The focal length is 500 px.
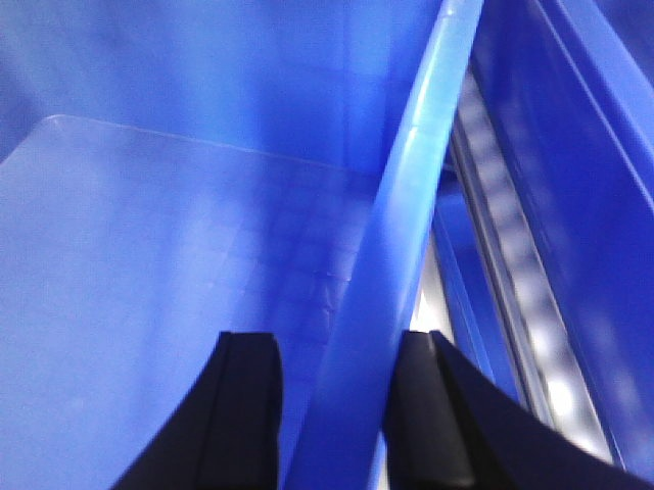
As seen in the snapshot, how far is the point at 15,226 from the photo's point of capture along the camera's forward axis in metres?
0.34

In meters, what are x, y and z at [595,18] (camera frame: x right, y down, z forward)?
(0.134, -0.105, 0.252)

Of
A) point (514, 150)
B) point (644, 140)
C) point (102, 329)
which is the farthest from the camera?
point (514, 150)

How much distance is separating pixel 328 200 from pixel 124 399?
182mm

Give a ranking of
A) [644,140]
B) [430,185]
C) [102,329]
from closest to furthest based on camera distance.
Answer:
[430,185] < [644,140] < [102,329]

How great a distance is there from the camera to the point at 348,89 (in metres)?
0.31

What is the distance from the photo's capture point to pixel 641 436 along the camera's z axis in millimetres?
266

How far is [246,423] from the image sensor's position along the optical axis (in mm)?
79

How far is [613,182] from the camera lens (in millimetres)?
234

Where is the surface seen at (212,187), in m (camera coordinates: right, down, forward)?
(-0.074, -0.027, 0.329)

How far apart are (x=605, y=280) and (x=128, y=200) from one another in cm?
29.5

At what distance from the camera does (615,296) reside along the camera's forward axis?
0.886 feet

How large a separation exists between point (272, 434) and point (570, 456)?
0.145ft

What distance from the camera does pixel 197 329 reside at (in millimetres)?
285

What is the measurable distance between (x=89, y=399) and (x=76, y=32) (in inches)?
9.42

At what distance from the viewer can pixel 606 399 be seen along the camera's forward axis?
0.993 feet

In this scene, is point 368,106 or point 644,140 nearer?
point 644,140

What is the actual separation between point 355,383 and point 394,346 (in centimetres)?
1.1

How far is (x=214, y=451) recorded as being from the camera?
0.07 metres

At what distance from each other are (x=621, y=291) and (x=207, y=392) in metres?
0.25

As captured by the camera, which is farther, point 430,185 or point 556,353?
point 556,353

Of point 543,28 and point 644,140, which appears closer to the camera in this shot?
point 644,140

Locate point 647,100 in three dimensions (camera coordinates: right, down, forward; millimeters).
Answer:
(134, -54, 211)
